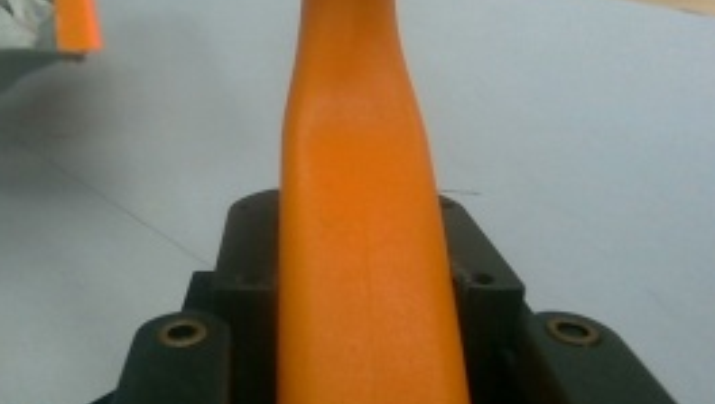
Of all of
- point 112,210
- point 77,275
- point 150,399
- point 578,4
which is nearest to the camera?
point 150,399

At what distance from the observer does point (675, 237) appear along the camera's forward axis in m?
0.26

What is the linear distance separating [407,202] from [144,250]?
0.20 m

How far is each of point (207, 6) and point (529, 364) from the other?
1.318ft

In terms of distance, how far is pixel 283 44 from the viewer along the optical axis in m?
0.38

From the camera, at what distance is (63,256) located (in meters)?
0.26

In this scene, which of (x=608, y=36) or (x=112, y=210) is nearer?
(x=112, y=210)

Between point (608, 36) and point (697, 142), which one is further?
point (608, 36)

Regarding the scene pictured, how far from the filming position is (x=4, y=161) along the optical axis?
306mm

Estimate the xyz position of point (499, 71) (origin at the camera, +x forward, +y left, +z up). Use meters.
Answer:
(0.342, -0.078, 0.073)

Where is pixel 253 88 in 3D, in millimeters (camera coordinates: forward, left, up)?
(343, 62, 67)

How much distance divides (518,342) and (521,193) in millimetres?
206

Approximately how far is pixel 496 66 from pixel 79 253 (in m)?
0.25

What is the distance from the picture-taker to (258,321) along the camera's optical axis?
77 mm

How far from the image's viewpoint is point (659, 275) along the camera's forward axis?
0.793ft

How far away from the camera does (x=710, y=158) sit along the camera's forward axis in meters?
0.29

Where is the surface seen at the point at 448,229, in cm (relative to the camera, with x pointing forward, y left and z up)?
(9.4, -1.4, -0.4)

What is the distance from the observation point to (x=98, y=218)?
273 mm

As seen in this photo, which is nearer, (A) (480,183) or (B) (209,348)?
(B) (209,348)

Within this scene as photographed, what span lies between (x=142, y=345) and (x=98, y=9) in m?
0.43

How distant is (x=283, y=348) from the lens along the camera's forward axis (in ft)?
0.24

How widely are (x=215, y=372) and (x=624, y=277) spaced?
0.21 metres

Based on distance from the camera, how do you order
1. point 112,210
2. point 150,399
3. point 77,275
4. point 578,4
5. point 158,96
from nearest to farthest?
point 150,399 < point 77,275 < point 112,210 < point 158,96 < point 578,4
